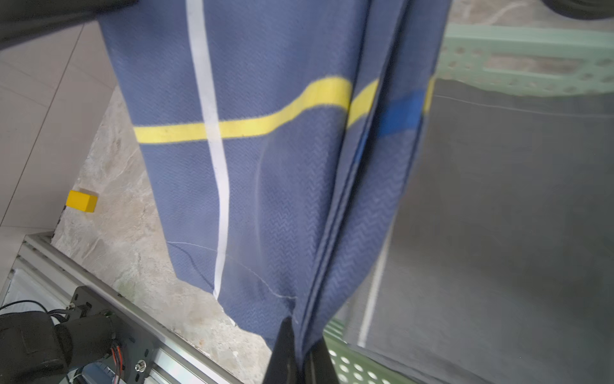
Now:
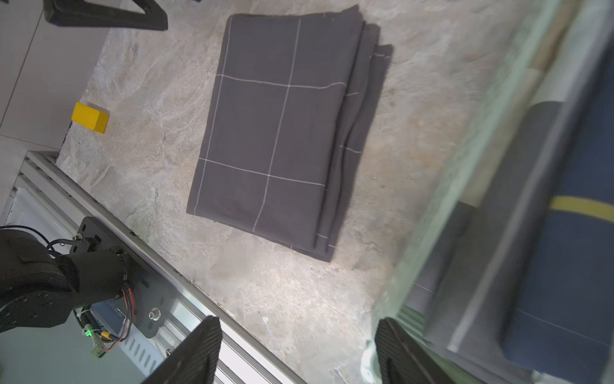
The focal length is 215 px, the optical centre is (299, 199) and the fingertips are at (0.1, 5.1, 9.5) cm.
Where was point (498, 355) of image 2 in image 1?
[392, 344]
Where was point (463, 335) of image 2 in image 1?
[365, 332]
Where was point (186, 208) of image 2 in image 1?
[165, 266]
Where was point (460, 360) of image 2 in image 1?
[370, 353]
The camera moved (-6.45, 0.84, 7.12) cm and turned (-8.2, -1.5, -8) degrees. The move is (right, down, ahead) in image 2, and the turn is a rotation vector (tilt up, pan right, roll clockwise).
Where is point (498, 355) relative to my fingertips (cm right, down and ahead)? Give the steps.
In image 1: (392, 344)
Lens distortion: small
Without the rotation = (392, 344) rotated by (8.2, 1.5, 8) degrees = (373, 315)
Shift in x = 373 - 498 = -125 px
Pixels from centre = 373 - 299 = 74 px
Depth = (focal length * move right - pixels from centre * move ahead) / shift = (215 * (-6.45) - 74 * 7.12) / (-125) = (-1386.75 - 526.88) / (-125) = -1913.63 / (-125) = 15.3 cm
Right of the camera: about 14.2 cm
Down from the camera: about 10.3 cm
Offset = (right, down, depth) - fingertips = (14.2, 10.3, 15.3) - (0.1, 5.1, 9.5) = (14.1, 5.2, 5.8) cm
Between the fingers? no
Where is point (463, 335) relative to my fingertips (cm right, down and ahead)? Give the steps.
In image 1: (365, 332)
Lens distortion: small
Without the rotation = (365, 332) rotated by (8.2, 1.5, 8) degrees = (350, 301)
Shift in x = 350 - 463 = -113 px
Pixels from centre = 350 - 299 = 51 px
Depth = (focal length * move right - pixels from centre * move ahead) / shift = (215 * (-6.45) - 51 * 7.12) / (-113) = (-1386.75 - 363.12) / (-113) = -1749.87 / (-113) = 15.5 cm
Right of the camera: about 11.9 cm
Down from the camera: about 9.1 cm
Offset = (right, down, depth) - fingertips = (11.9, 9.1, 15.5) - (0.1, 5.1, 9.5) = (11.8, 4.0, 6.0) cm
Between the fingers? no
